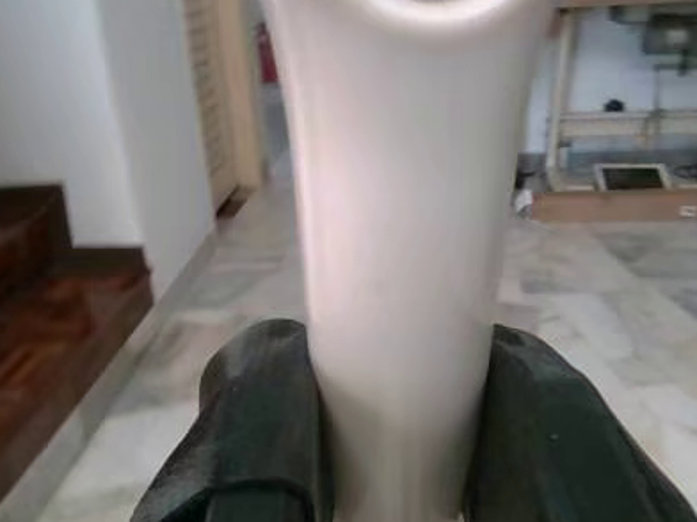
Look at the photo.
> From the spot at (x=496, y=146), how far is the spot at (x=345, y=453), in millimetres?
Around 39 mm, point to point.
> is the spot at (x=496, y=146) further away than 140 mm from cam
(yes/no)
No.
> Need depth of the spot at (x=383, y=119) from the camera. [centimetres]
The depth is 6.4 cm.
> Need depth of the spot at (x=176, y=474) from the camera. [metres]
Maybe 0.067 m.
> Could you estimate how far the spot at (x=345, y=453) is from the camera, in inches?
The depth is 3.3 in.
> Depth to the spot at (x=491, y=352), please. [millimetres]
Around 85 mm.
